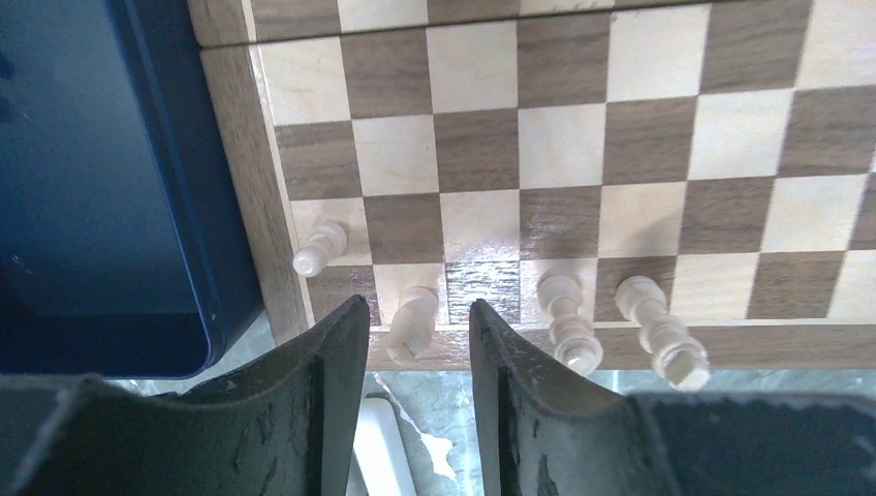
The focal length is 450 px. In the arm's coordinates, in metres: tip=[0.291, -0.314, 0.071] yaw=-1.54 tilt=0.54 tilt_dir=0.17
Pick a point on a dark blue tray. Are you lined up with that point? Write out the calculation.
Dark blue tray: at (132, 299)
Where the gripper would land: (430, 261)
Gap right in the picture: about -0.162 m
Gap up in the picture: about -0.040 m
Picture right, in the arm's axes = (cos(yaw), sin(yaw)) = (cos(-1.54), sin(-1.54)) = (0.031, -1.000)
Picture up, in the arm's axes = (-sin(yaw), cos(yaw)) = (1.000, 0.031)
Move = gap right * picture right + gap up * picture up = -0.162 * (0.031, -1.000) + (-0.040) * (1.000, 0.031) = (-0.045, 0.161) m
Goal = tip + move = (0.291, -0.314) + (-0.045, 0.161) = (0.246, -0.153) m
Distance to move = sqrt((-0.045)^2 + 0.161^2) = 0.167 m
Lined up (within 0.02 m)? 0.167 >= 0.02, so no
